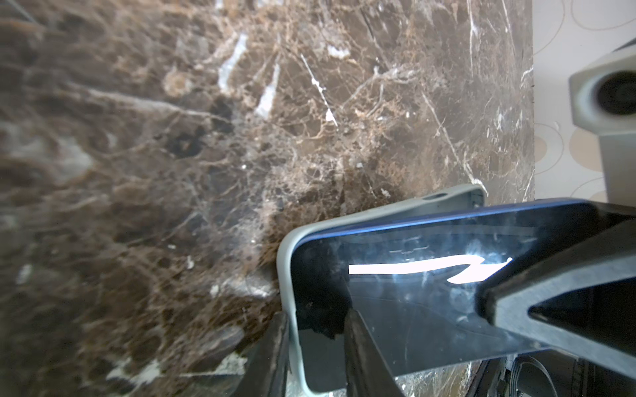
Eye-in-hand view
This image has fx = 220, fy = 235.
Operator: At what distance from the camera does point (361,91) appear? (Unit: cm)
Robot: 12.7cm
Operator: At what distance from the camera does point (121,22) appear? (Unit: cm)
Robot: 6.5cm
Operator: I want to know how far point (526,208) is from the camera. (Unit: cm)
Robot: 9.9cm
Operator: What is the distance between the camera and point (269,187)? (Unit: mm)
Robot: 94mm
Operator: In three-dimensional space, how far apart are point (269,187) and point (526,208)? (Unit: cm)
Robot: 11.4cm
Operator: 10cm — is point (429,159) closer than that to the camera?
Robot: no
